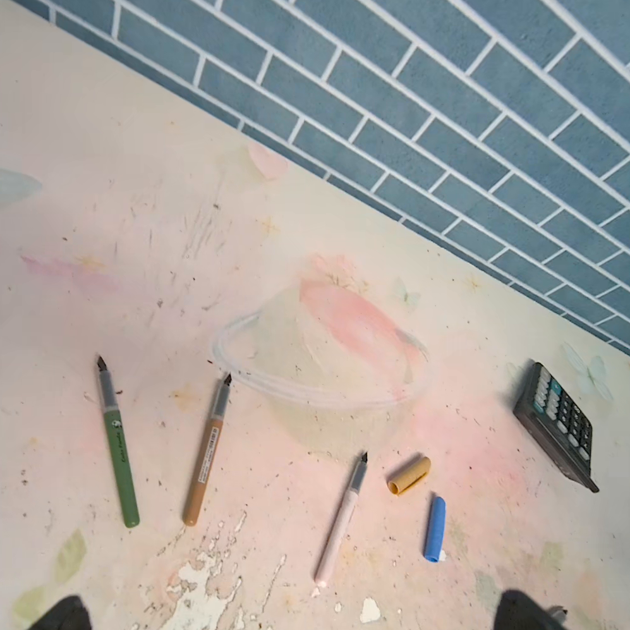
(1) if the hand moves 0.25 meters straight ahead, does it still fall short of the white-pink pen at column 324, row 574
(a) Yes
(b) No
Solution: b
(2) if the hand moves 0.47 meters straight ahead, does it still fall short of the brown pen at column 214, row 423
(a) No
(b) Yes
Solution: a
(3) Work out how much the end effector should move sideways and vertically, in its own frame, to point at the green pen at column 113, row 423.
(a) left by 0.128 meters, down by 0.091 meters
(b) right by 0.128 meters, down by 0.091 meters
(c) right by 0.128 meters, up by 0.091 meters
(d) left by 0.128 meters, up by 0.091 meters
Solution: a
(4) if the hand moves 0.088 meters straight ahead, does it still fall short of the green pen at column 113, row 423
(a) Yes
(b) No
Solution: a
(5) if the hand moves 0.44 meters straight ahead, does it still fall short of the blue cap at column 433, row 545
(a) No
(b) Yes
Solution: a
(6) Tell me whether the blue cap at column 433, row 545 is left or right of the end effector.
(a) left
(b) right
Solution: b
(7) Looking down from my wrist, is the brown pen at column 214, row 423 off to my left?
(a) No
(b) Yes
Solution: b
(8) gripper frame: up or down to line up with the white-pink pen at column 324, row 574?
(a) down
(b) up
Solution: a
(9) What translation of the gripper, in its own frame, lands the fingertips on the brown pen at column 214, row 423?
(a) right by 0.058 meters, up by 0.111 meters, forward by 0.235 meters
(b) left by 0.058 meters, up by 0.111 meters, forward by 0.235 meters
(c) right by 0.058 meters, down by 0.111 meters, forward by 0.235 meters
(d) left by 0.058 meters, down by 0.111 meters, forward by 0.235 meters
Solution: d
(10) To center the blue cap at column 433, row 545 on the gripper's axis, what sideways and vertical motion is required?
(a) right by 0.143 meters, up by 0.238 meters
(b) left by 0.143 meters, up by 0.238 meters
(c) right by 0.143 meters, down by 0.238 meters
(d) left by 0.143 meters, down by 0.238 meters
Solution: c
